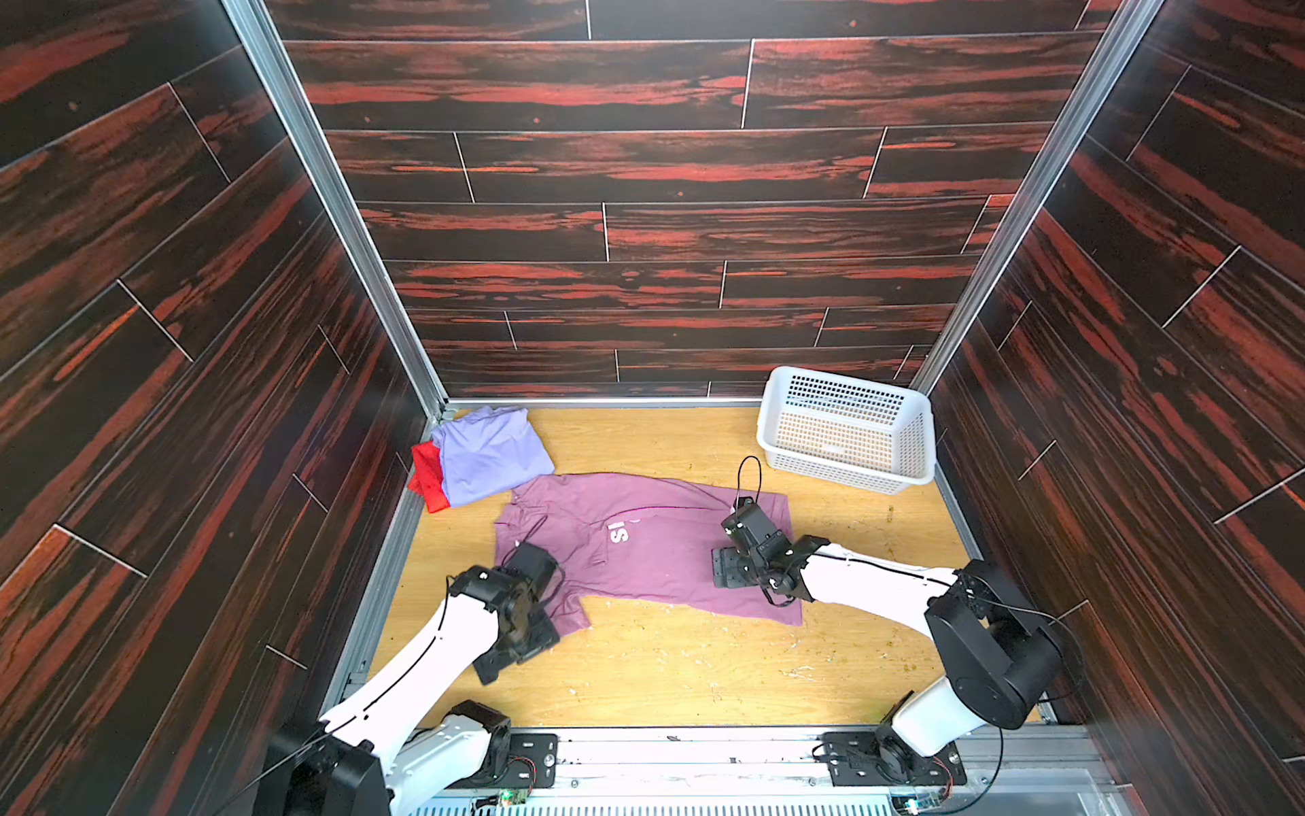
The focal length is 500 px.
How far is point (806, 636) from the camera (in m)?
0.879
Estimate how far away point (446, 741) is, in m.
0.581
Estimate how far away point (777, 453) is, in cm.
103.2
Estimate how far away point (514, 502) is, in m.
1.043
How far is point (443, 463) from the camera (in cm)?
103.5
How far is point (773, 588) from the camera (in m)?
0.670
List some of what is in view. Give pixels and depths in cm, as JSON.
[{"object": "white perforated plastic basket", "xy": [858, 433], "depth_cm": 115.9}]
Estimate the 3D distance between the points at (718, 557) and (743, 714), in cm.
24.8
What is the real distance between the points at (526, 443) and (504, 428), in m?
0.056
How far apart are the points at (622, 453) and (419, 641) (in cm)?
69.0
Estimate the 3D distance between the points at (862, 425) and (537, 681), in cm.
88.4
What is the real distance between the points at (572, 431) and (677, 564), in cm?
41.9
